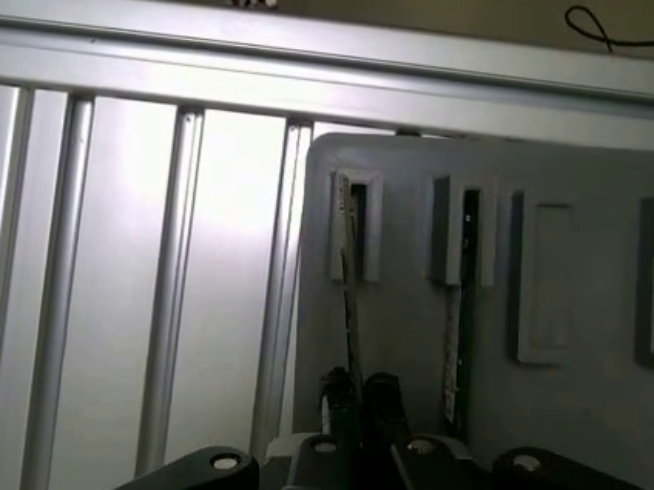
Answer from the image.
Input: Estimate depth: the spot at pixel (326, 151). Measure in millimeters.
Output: 209 mm
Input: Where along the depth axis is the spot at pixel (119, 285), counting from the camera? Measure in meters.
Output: 0.214 m
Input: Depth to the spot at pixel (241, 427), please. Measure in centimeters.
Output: 21.8 cm
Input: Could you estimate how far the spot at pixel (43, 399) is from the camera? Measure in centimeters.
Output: 21.4 cm
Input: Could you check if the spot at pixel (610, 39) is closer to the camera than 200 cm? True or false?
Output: True
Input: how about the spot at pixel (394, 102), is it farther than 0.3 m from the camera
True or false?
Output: False
